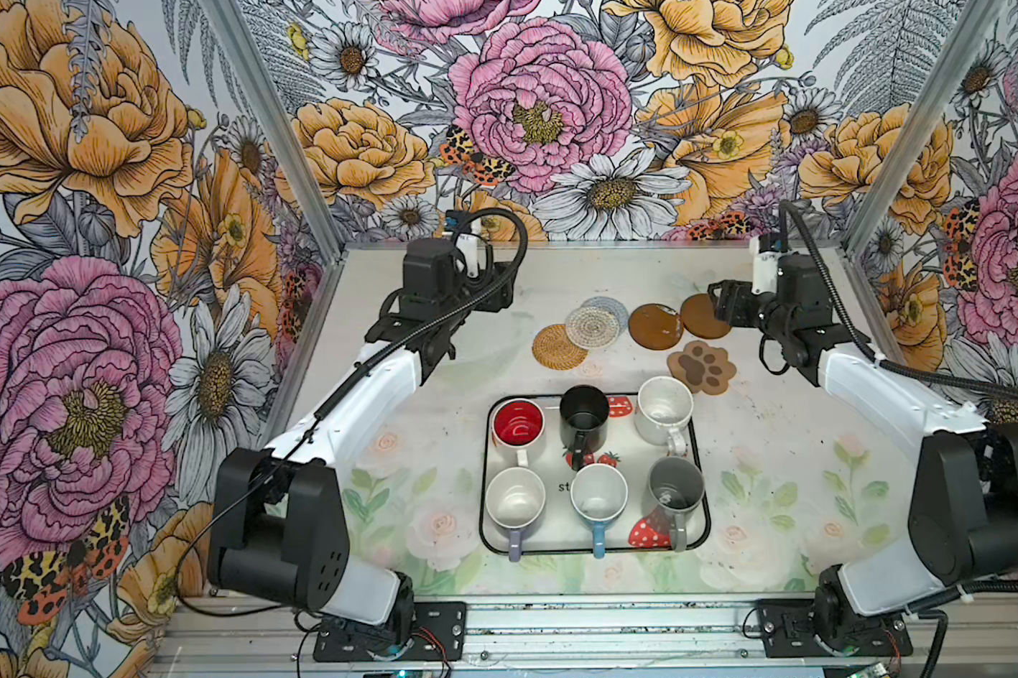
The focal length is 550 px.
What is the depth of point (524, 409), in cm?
88.3
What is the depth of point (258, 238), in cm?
100.3
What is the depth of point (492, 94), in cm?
101.1
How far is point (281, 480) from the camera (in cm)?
47.2
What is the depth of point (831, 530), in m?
0.841
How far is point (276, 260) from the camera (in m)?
1.053
